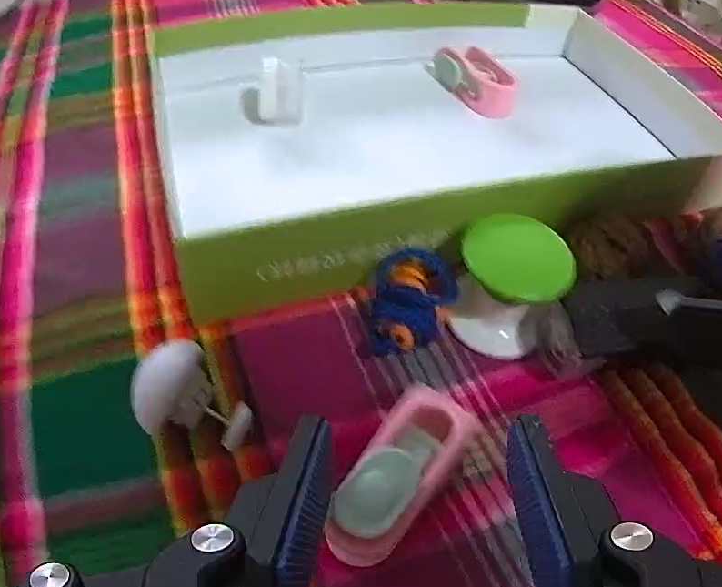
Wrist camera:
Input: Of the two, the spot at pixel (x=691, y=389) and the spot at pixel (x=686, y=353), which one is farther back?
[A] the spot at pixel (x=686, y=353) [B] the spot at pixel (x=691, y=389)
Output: B
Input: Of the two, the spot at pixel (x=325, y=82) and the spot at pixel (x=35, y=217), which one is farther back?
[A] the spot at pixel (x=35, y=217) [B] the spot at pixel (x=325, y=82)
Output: B
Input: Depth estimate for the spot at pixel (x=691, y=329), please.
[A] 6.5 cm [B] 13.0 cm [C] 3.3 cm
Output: B
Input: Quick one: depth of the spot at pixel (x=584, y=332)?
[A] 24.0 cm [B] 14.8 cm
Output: B
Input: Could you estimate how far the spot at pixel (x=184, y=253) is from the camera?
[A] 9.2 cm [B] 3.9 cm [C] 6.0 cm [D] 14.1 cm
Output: D
